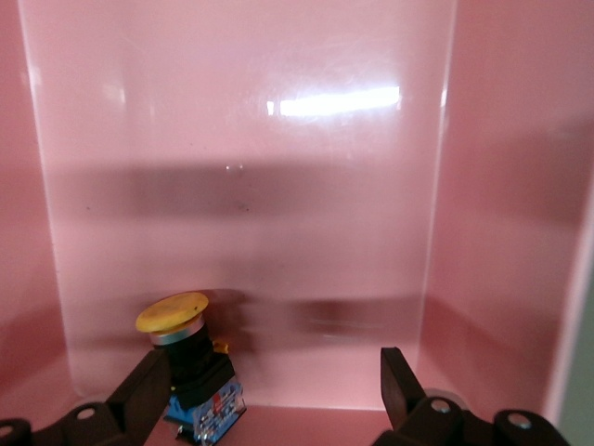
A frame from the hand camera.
Input: Depth check: which is nearer the camera, the button located at 192,368 or point 158,351?
Output: Point 158,351 is the nearer one.
Input: Estimate how far from the lens point 29,35 is.
Output: About 7.2 inches from the camera.
Input: Which object has the greater depth, point 557,254 or point 316,89?
Output: Point 316,89 is more distant.
Input: Distance, point 316,89 to the button located at 192,368?
Output: That's roughly 6.3 inches.
Input: ok so point 63,291 and point 143,367, which one is further away from the camera in this shot
Output: Farther: point 63,291
